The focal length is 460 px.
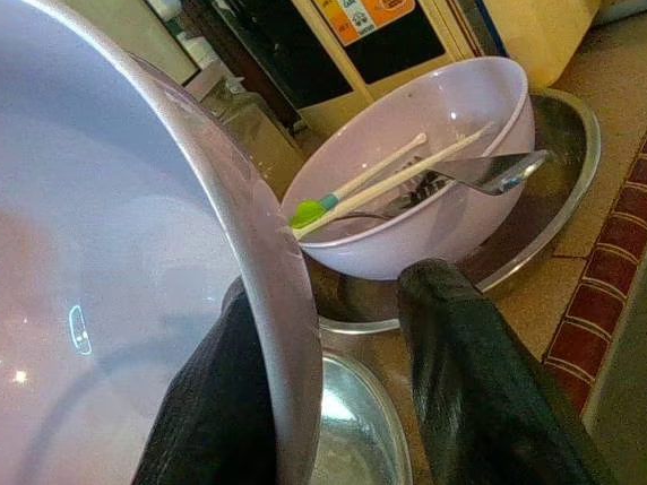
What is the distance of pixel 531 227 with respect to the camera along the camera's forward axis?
21.6 cm

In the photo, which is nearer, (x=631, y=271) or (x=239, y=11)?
(x=631, y=271)

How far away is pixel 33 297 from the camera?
133 mm

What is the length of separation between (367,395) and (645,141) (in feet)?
0.619

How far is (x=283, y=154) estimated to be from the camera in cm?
37.1

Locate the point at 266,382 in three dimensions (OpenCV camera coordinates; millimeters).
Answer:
(-8, 19, 60)

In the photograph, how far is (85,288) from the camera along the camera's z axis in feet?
0.432

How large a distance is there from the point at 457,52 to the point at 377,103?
5.7 centimetres

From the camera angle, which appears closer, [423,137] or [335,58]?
[423,137]

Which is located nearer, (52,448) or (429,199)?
(52,448)

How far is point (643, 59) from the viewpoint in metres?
0.277

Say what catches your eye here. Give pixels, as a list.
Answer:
- spoon (492, 173)
- steel basin (549, 207)

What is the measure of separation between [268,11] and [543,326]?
0.964 ft

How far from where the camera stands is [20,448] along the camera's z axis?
13.1 cm

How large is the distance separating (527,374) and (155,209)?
0.306ft

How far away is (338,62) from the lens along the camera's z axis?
1.112 feet

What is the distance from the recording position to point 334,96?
0.372 m

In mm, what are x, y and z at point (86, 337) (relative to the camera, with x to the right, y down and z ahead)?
(-72, 29, 135)
